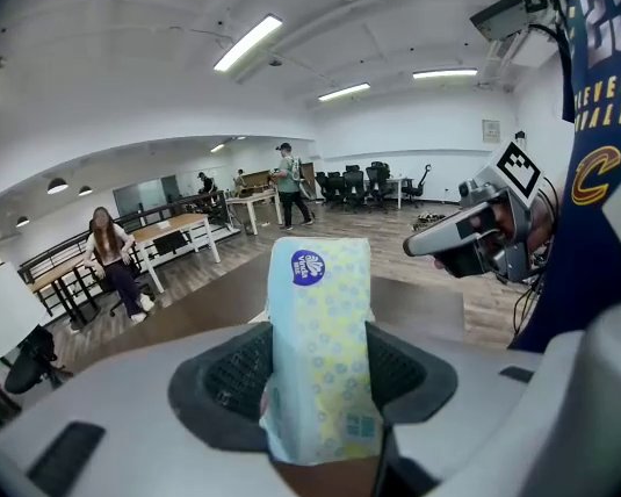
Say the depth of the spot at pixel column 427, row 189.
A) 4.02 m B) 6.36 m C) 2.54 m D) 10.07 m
A
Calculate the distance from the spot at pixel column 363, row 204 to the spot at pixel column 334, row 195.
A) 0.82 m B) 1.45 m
A
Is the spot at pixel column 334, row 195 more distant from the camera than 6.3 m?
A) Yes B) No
B
